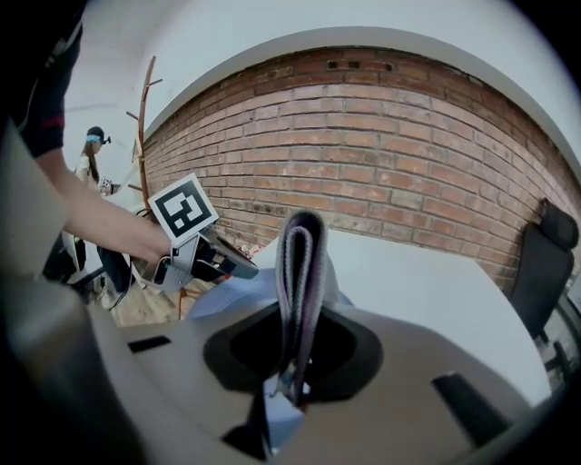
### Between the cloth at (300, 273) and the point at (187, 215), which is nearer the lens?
cloth at (300, 273)

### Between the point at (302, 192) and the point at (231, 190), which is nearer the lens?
point at (302, 192)

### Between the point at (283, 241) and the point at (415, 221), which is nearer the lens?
point at (283, 241)

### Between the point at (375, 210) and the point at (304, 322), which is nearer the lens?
point at (304, 322)

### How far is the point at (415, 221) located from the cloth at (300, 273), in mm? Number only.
533

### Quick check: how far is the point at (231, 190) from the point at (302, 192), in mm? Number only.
396

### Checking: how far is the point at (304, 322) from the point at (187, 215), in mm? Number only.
164

